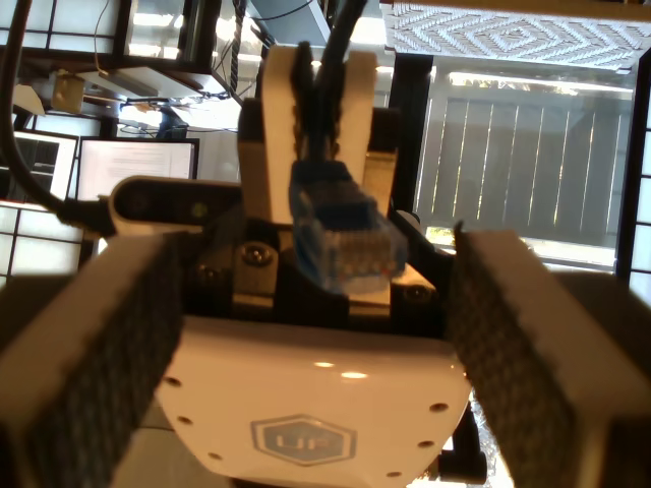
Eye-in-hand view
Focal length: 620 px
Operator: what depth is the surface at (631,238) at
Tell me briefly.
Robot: Somewhere near 2.30 m.
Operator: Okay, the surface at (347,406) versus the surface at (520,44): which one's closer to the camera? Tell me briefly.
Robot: Looks like the surface at (347,406).
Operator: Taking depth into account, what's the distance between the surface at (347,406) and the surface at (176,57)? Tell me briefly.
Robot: Roughly 1.74 m in a straight line.
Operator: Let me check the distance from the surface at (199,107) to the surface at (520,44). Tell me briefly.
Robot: About 1.09 m.
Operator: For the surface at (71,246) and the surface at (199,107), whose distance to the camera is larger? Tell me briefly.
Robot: Farther: the surface at (71,246)
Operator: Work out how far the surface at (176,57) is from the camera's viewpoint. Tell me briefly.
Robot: 1.72 m.
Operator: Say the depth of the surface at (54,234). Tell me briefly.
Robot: Around 2.38 m.
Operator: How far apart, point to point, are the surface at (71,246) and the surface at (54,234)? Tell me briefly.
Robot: Straight line: 0.08 m.
